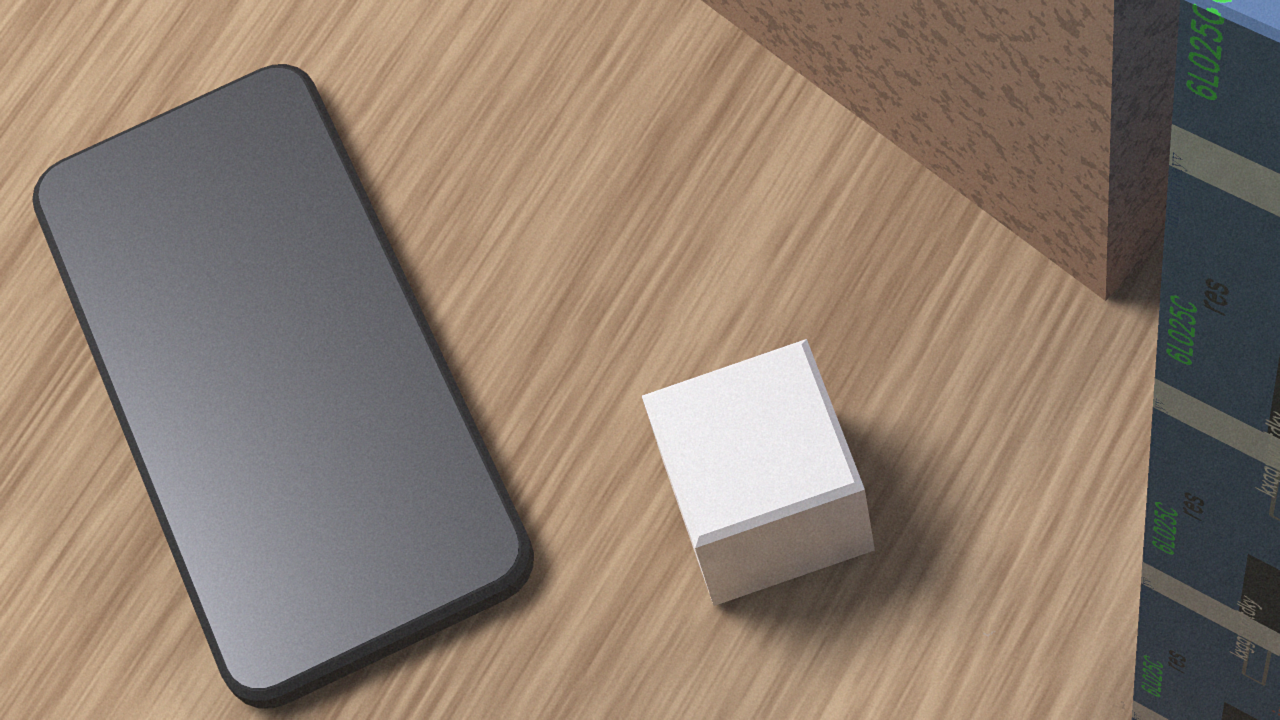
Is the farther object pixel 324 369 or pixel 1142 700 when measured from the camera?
pixel 324 369

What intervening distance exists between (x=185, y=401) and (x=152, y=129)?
6.9 cm

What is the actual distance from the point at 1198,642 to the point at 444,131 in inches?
9.85

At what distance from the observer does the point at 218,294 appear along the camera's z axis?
59.5 centimetres

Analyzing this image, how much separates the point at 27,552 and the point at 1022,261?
0.219m

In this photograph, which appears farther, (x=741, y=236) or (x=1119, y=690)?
(x=741, y=236)

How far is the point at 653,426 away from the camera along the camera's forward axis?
0.540 m

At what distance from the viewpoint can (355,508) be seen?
56.9 cm

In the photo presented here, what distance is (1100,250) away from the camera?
0.557 meters

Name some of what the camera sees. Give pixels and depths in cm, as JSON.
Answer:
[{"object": "phone", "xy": [279, 387], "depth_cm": 58.4}]

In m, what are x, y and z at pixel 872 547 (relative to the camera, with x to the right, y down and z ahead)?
(0.047, 0.038, 0.555)

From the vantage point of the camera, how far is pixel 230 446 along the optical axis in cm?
57.9

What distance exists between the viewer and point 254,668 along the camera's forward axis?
1.826ft

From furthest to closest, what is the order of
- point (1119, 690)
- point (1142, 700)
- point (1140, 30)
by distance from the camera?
point (1119, 690)
point (1140, 30)
point (1142, 700)

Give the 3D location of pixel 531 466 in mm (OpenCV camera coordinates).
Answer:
(-23, 22, 577)

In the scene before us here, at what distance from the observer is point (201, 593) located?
1.855 ft

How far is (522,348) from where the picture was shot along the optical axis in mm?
589

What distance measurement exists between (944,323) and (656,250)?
0.064 metres
